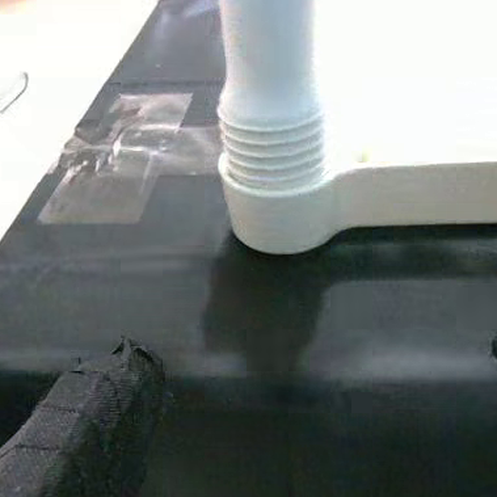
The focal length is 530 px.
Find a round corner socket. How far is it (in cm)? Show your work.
Position in the image: (276, 222)
Endpoints: (225, 200), (337, 221)
Apparent span = sqrt((337 - 225)^2 + (221 - 200)^2) = 114 px
True span ≈ 4.7 cm
Depth = focal length * true span / apparent span = 530 * 4.7 / 114 = 21.9 cm
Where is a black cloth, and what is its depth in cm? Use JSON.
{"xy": [342, 418], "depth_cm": 17.9}
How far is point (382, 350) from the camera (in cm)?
18.7
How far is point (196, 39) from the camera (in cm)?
38.4
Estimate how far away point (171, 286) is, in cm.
20.5
